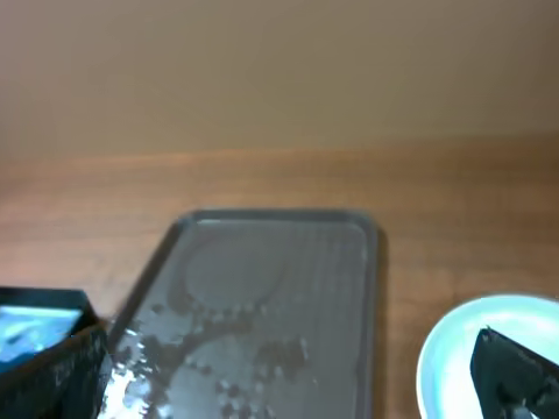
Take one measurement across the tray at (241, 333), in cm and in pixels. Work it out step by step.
Physical size ≈ 30.1 cm
Opposite edges: (119, 314), (374, 314)
Size in the image = 374 - 119 = 255 px
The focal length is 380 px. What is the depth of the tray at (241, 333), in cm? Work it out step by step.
Depth = focal length * physical size / size in the image = 380 * 30.1 / 255 = 44.9 cm
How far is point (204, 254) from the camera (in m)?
0.513
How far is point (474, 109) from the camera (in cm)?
58.9
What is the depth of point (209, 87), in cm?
63.6
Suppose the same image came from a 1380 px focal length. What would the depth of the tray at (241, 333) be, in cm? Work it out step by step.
Depth = focal length * physical size / size in the image = 1380 * 30.1 / 255 = 162.9 cm
